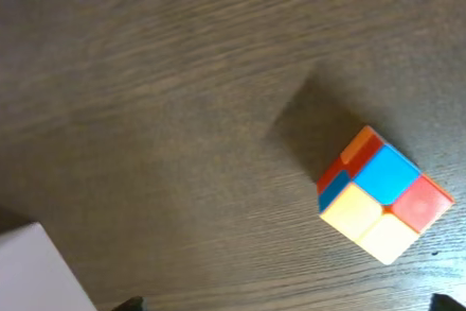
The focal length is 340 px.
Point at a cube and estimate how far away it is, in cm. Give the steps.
Pixel: (382, 202)
Endpoints: (334, 162), (419, 235)
Size in the image = √((419 − 334)² + (235 − 162)²) = 112 px
Physical size ≈ 6.2 cm
Distance = focal length × physical size / size in the image = 340 × 6.2 / 112 = 18.8 cm
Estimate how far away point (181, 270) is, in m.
0.257
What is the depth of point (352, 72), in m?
0.201
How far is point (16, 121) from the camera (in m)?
0.223
